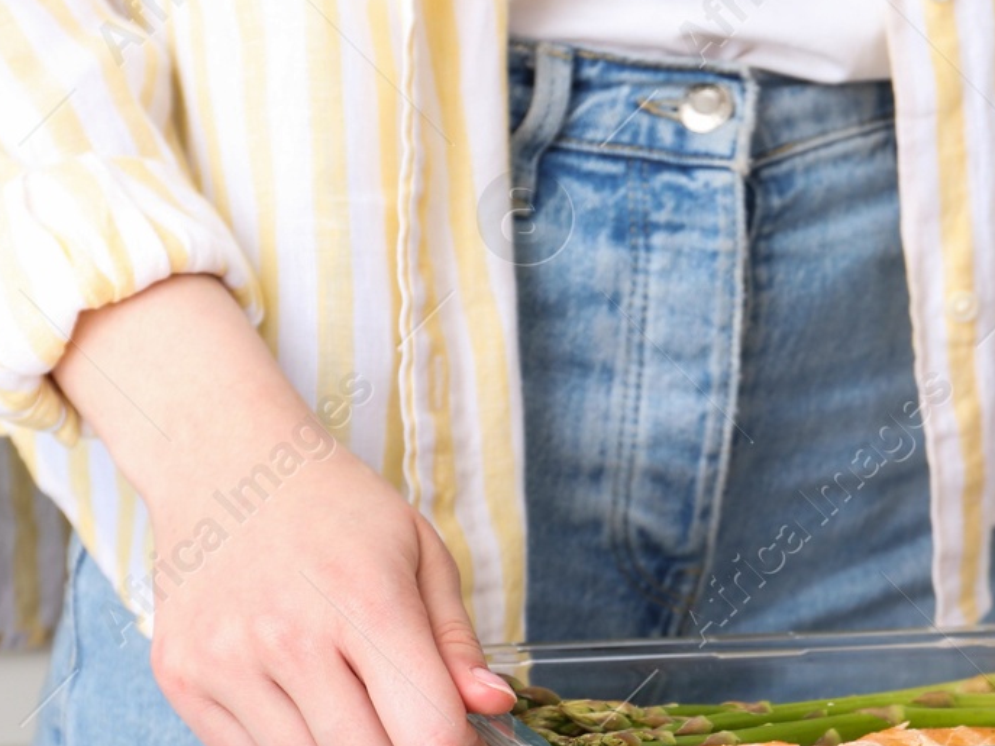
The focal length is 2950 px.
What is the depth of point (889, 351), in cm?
95.7
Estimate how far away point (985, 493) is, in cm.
96.0
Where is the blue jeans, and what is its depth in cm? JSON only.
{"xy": [653, 399], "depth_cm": 89.9}
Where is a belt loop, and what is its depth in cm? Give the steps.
Location: (540, 116)
Opposite edges: (514, 203), (561, 47)
Apparent size = √((561 − 514)² + (203 − 47)²) = 163 px
Actual size ≈ 4.9 cm
Distance = focal length × actual size ÷ apparent size = 2950 × 4.9 ÷ 163 = 88.7 cm
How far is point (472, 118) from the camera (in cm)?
86.2
